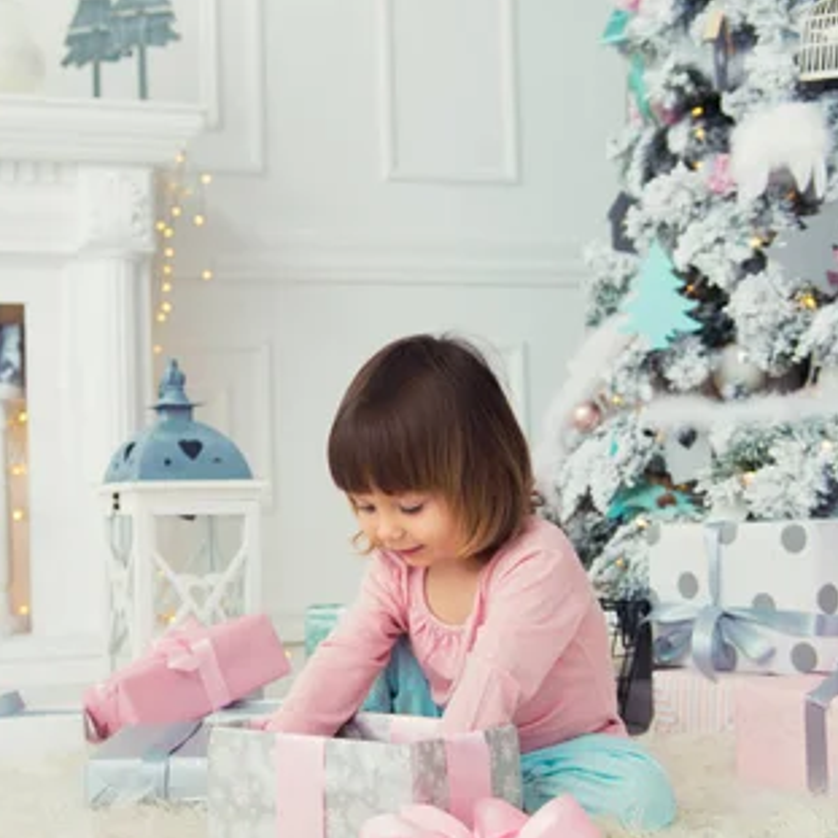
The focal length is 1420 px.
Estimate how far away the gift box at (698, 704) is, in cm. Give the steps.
Edge pixels: (652, 700), (731, 700)
True span: about 11.4 cm
Span in pixels = 731 - 652 = 79 px
Distance from the camera = focal length * true span / span in pixels = 1420 * 11.4 / 79 = 204.9 cm
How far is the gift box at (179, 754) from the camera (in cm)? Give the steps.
Edge pixels: (89, 753), (269, 712)
True span: about 20.2 cm
Span in pixels = sqrt((269 - 89)^2 + (753 - 712)^2) = 185 px
Distance from the camera = focal length * true span / span in pixels = 1420 * 20.2 / 185 = 155.0 cm
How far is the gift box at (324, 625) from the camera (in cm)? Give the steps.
Edge pixels: (313, 604), (312, 654)
True span: about 7.5 cm
Span in pixels = sqrt((313 - 312)^2 + (654 - 604)^2) = 50 px
Distance from the camera = focal length * true span / span in pixels = 1420 * 7.5 / 50 = 213.0 cm
